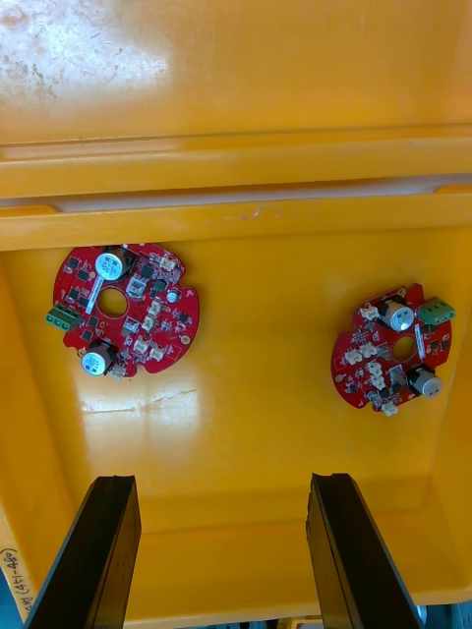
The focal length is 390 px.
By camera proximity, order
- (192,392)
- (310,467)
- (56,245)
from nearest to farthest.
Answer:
(56,245) → (192,392) → (310,467)

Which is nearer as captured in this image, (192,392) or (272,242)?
(272,242)

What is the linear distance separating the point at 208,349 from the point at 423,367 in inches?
5.94

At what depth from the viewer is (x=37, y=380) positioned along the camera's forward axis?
267 millimetres

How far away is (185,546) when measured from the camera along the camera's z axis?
32.5cm

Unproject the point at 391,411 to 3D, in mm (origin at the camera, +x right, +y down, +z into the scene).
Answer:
(117, 75, 272)

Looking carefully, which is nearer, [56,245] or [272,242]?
[56,245]

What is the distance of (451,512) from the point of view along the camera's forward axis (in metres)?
0.30

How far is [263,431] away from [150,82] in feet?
0.80

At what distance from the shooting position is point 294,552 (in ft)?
1.04

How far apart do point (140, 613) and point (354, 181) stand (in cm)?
33.1

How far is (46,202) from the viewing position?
0.546 feet

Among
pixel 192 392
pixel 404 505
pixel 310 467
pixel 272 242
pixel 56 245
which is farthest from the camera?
pixel 404 505

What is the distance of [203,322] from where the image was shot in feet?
0.83

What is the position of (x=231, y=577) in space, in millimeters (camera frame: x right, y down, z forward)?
(4, 216, 303)

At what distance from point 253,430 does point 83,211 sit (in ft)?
0.67

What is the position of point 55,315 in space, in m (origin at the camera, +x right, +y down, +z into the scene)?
(-0.102, 0.007, 0.230)

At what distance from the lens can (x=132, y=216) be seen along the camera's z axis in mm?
162

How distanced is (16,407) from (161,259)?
13.4cm

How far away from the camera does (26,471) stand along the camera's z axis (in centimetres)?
25.3

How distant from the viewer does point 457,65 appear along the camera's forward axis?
0.20m

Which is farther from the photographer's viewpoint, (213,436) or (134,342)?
(213,436)

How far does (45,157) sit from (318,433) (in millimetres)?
259
